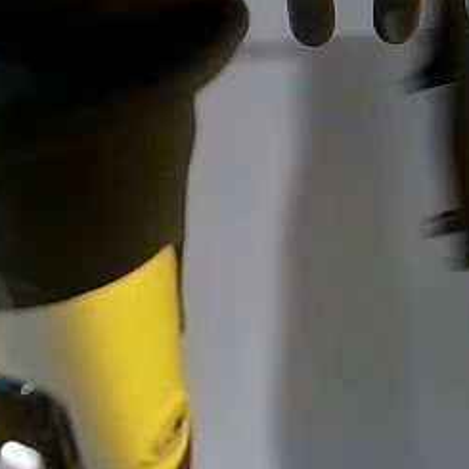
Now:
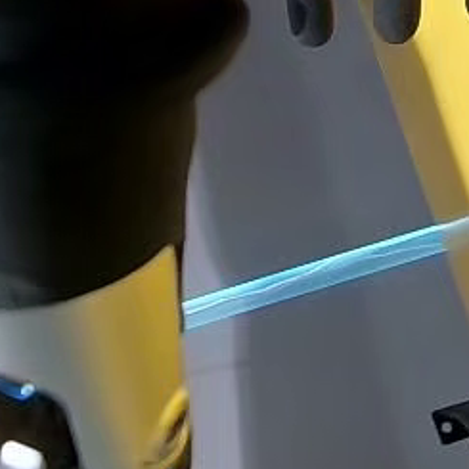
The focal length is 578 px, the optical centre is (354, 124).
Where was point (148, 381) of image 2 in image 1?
on the gripper
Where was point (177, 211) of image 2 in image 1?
on the gripper
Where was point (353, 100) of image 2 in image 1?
[453, 324]
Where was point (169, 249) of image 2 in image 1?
on the gripper
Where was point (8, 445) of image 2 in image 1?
on the gripper
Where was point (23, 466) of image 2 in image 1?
on the gripper
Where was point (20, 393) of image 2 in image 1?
on the gripper
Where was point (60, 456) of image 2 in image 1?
on the gripper
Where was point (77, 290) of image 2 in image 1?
on the gripper
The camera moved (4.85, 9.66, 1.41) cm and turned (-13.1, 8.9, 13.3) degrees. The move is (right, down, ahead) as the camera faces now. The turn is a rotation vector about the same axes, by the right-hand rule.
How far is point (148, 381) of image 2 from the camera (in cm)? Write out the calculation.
Match in image 1: it moves with the camera, so can't triangulate
Estimated depth ~ 8.0 cm
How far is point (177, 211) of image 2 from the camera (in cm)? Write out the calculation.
Match in image 1: it moves with the camera, so can't triangulate
Estimated depth ~ 8.2 cm
